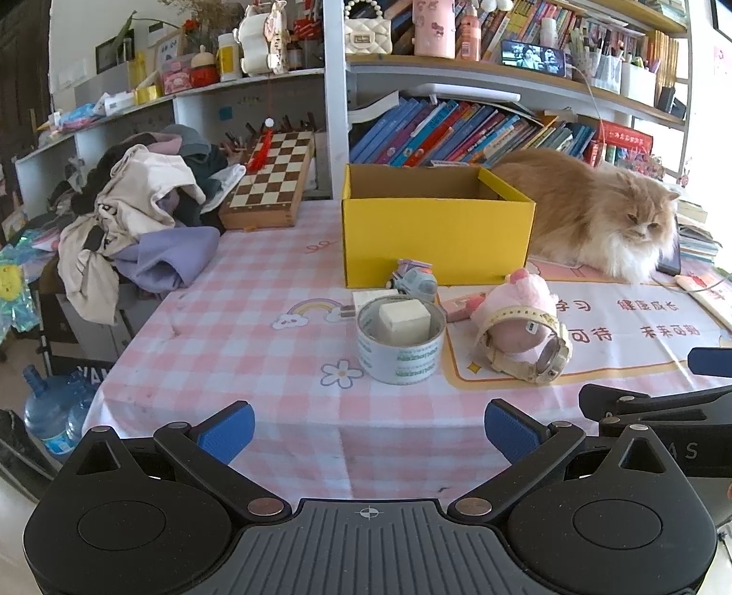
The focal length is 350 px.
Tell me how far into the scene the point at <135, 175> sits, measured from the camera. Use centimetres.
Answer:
50.2 cm
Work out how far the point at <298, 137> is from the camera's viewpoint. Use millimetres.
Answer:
731 mm
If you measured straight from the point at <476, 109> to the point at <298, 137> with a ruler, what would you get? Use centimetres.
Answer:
41.6 cm
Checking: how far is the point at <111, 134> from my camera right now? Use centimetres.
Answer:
85.3 cm
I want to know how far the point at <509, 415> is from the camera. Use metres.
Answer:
0.112 m
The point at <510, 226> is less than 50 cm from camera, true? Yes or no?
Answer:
yes
